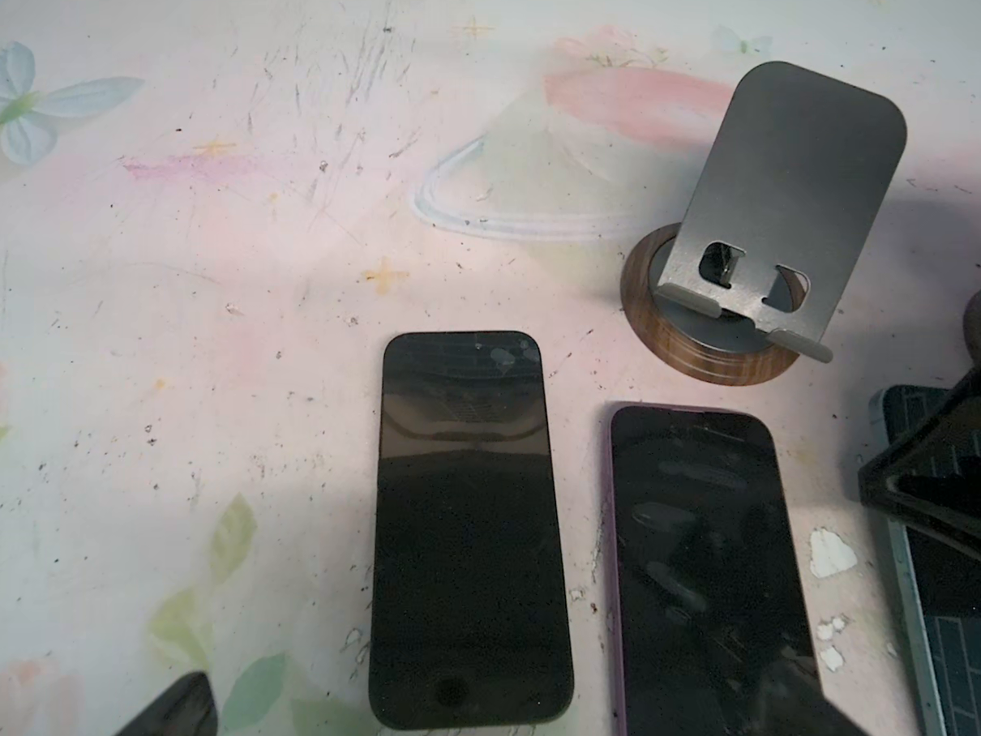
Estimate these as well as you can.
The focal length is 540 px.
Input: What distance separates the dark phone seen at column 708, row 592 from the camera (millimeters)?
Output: 210 mm
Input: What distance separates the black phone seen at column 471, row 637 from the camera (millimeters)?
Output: 200 mm
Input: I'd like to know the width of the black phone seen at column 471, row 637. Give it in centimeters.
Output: 7.3 cm
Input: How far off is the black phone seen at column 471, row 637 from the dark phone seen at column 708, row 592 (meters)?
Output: 0.092 m
